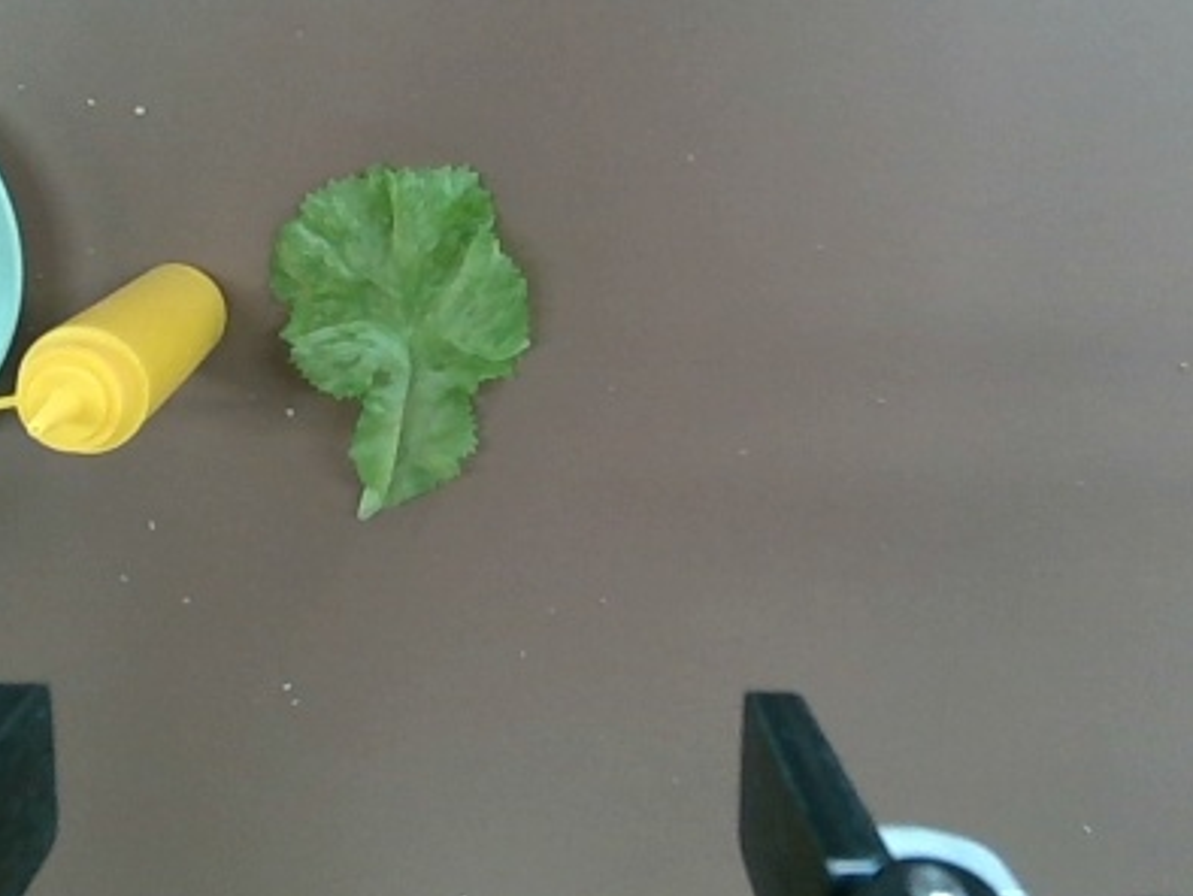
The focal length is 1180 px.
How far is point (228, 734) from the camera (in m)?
0.601
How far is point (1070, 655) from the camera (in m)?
0.586
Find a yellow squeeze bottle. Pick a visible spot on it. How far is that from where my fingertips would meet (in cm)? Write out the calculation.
Where the fingertips would meet: at (409, 719), depth ≈ 16.4 cm
Yellow squeeze bottle: at (110, 364), depth ≈ 41.2 cm
Ahead = object depth − fingertip depth = 41.2 − 16.4 = 24.8 cm
Right of the fingertips ≈ -12.2 cm
Down from the fingertips ≈ -3.4 cm
Straight-line distance = √(ahead² + right² + down²) = √(24.8² + (-12.2)² + (-3.4)²) = 27.8 cm
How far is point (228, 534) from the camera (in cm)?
58.0
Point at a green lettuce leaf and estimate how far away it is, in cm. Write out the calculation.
Location: (401, 289)
Edges: (351, 178), (465, 458)
Size in the image = √((465 − 351)² + (458 − 178)²) = 302 px
True size ≈ 14.3 cm
Depth = focal length × true size ÷ size in the image = 1180 × 14.3 ÷ 302 = 55.9 cm
